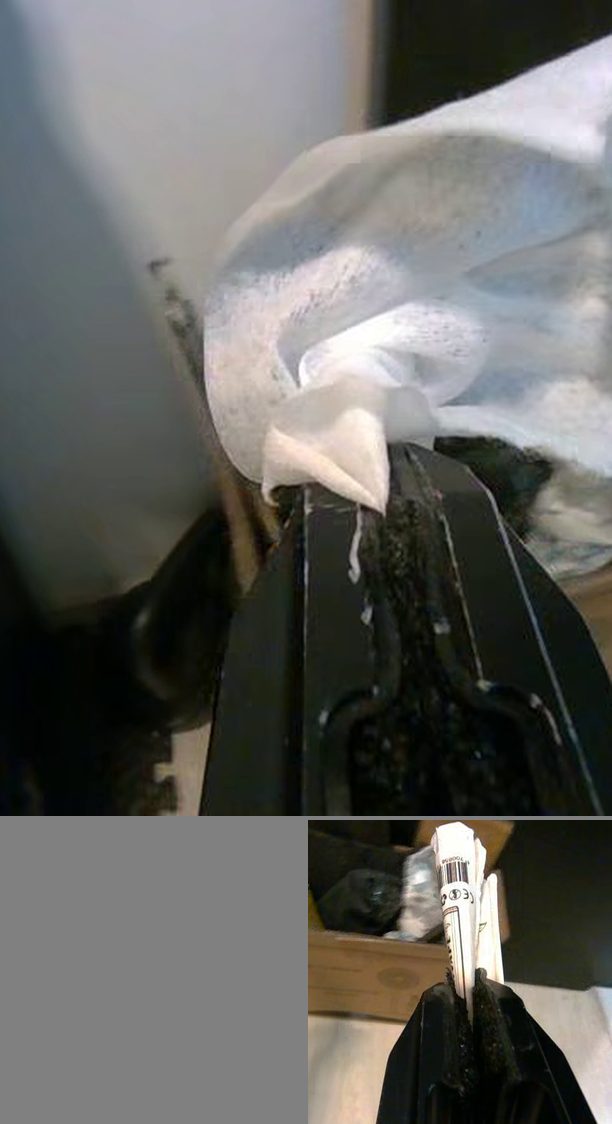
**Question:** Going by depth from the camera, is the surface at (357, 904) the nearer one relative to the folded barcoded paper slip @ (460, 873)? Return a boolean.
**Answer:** False

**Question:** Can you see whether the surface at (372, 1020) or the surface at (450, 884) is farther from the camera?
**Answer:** I think the surface at (372, 1020).

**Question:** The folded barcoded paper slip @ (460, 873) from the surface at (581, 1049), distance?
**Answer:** Looks like 35.6 inches.

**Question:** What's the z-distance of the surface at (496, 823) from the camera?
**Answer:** Depth: 20.4 inches.

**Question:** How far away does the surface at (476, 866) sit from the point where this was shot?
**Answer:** Maybe 4.6 inches.

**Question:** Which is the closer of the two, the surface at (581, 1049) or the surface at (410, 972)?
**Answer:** The closer one is the surface at (410, 972).

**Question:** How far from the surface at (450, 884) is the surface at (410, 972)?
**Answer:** 18.9 inches

